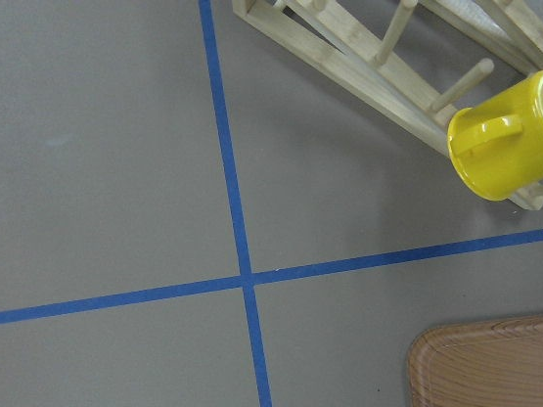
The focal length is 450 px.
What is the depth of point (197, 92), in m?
0.391
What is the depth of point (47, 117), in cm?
38.7
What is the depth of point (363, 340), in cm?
38.9
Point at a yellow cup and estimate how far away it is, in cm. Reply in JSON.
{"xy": [532, 131], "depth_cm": 28.3}
